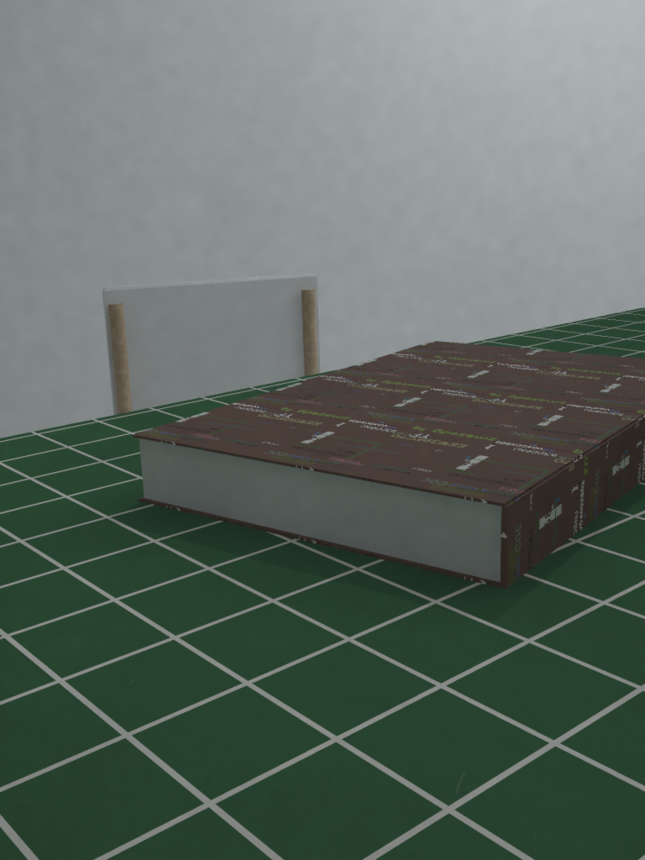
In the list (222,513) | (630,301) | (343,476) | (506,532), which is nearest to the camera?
(506,532)

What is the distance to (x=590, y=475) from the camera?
0.367 meters

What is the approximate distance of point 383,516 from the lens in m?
0.342

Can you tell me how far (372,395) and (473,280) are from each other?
7.981ft

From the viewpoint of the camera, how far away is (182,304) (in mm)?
1885

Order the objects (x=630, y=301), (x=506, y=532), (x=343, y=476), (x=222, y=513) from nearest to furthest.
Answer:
(x=506, y=532) < (x=343, y=476) < (x=222, y=513) < (x=630, y=301)

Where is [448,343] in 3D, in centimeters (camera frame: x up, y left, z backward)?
(5.1, -7.5, -58.7)

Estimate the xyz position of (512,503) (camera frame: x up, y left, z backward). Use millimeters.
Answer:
(-23, -61, -313)

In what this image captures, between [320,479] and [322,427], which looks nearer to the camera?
[320,479]

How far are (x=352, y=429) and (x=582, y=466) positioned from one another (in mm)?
95

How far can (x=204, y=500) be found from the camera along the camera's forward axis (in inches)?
15.50

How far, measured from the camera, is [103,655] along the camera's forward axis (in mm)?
283

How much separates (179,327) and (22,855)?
1.730 meters

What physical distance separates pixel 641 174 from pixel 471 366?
2.656 m

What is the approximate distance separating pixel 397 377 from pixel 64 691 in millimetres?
276

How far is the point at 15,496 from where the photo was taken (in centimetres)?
42.6

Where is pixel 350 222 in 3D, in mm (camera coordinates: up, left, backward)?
(561, -76, -2662)

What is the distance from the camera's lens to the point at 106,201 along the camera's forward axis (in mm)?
2441

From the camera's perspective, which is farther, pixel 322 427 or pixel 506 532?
pixel 322 427

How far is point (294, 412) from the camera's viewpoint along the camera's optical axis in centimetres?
43.4

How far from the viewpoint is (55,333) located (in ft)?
8.126

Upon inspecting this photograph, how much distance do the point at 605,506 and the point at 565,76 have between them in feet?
8.720
